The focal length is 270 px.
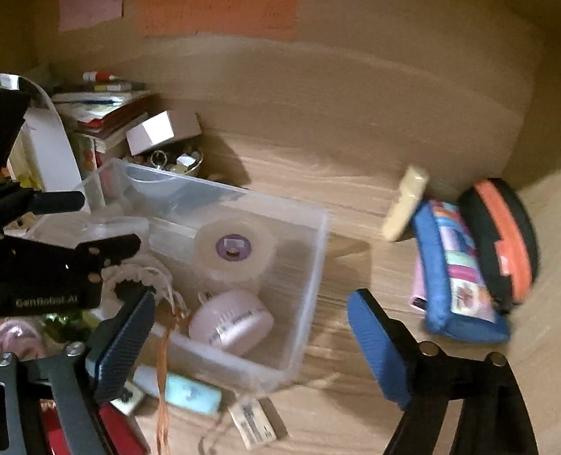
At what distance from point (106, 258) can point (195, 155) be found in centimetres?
21.9

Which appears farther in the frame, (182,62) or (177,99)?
(177,99)

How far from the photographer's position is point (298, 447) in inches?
6.28

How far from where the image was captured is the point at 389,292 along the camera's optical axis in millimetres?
283

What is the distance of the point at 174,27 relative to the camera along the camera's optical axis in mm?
253

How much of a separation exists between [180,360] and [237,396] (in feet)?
0.18

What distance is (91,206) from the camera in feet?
0.82

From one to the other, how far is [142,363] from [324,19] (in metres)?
0.38

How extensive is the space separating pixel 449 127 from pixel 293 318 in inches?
11.30

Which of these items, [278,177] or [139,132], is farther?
[278,177]

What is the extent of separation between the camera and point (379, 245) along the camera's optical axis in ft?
1.10

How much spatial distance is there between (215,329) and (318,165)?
0.25 m

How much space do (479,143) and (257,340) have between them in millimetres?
345

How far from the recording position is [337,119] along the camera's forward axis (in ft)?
1.00

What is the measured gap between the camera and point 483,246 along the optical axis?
8.81 inches

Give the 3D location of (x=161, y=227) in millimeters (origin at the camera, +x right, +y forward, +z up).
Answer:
(-142, 307, 0)

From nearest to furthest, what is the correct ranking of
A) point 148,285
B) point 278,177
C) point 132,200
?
1. point 148,285
2. point 132,200
3. point 278,177

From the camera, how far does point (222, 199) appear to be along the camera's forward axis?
0.27m

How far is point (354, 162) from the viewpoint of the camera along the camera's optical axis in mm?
338

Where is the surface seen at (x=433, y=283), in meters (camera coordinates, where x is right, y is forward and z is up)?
(0.150, 0.232, -0.055)

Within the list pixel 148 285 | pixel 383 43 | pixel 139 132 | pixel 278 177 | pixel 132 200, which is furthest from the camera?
pixel 278 177

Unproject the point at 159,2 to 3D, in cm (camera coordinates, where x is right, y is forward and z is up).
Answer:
(-14.3, 22.8, 28.5)

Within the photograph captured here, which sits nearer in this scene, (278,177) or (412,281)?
(412,281)
